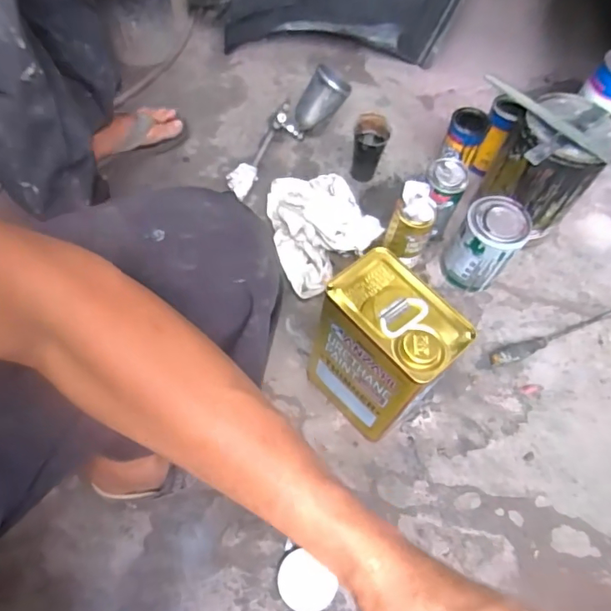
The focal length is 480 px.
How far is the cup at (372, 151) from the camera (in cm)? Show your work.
Opposite edges: (378, 114), (355, 180)
Physical span ≈ 13.8 cm
Apparent span = √((378 - 355)² + (180 - 114)²) = 70 px
Depth = focal length × physical span / apparent span = 480 × 13.8 / 70 = 94.6 cm
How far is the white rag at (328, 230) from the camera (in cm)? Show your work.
Opposite edges: (267, 194), (333, 273)
Physical span ≈ 19.0 cm
Apparent span = √((333 - 267)² + (273 - 194)²) = 103 px
Depth = focal length × physical span / apparent span = 480 × 19.0 / 103 = 88.5 cm
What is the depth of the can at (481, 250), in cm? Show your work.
Opposite edges: (512, 199), (461, 289)
Physical span ≈ 18.1 cm
Apparent span = √((512 - 461)² + (289 - 199)²) = 103 px
Depth = focal length × physical span / apparent span = 480 × 18.1 / 103 = 84.3 cm
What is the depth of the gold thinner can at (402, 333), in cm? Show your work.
Opposite edges: (427, 285), (323, 394)
Physical span ≈ 21.2 cm
Apparent span = √((427 - 323)² + (394 - 285)²) = 151 px
Depth = focal length × physical span / apparent span = 480 × 21.2 / 151 = 67.4 cm
